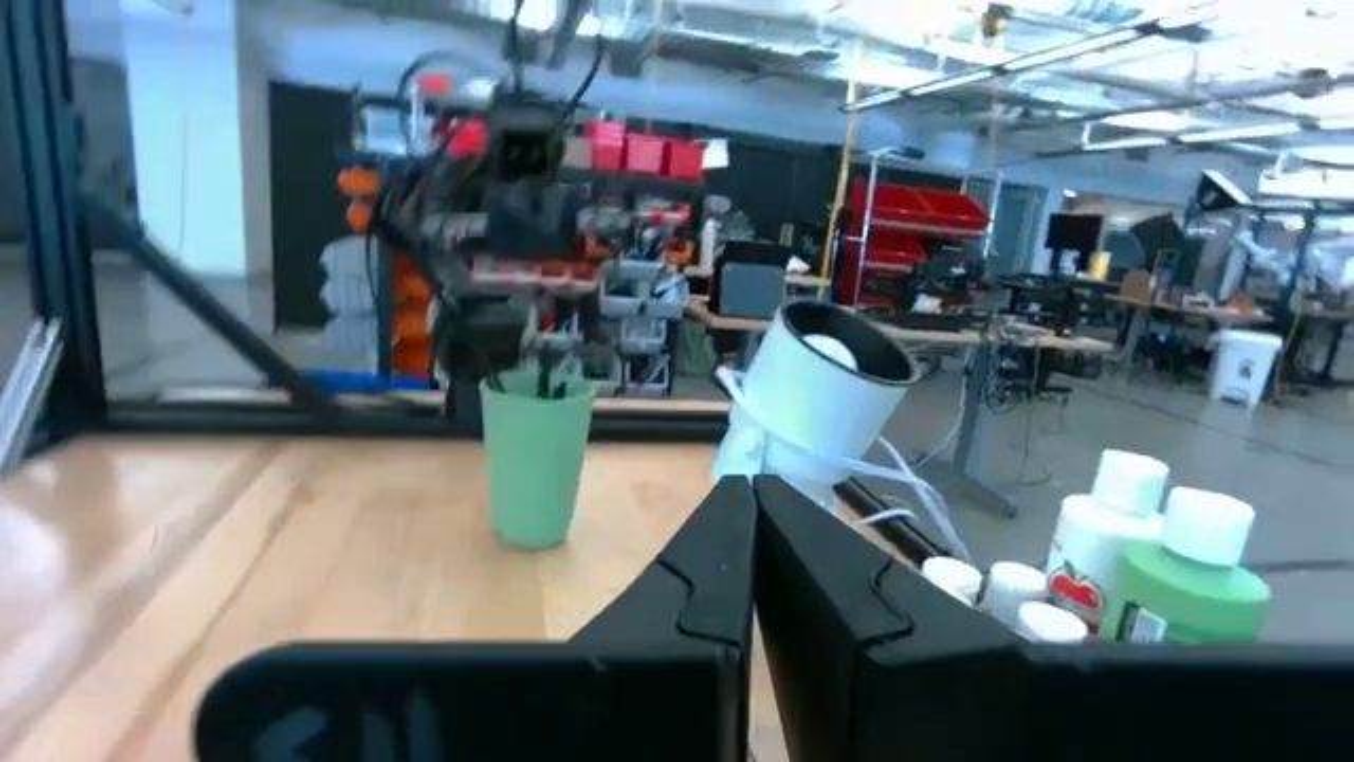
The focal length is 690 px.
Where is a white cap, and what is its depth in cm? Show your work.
Pixel: (1206, 530)
Edge pixels: (1200, 562), (1214, 494)
Size in pixels = sqrt((1214 - 1200)**2 + (562 - 494)**2) = 69 px
Actual size ~ 2.8 cm
Depth = focal length * actual size / size in pixels = 690 * 2.8 / 69 = 28.0 cm
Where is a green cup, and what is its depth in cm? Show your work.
Pixel: (534, 426)
Edge pixels: (487, 460), (582, 460)
Size in pixels = 582 - 487 = 95 px
Actual size ~ 6.9 cm
Depth = focal length * actual size / size in pixels = 690 * 6.9 / 95 = 50.1 cm
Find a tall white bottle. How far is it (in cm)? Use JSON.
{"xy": [1111, 517], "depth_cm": 31.5}
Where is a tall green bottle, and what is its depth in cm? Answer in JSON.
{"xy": [1187, 600], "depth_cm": 26.2}
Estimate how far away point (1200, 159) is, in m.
4.859
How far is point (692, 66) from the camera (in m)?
4.625
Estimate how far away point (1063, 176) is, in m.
4.963
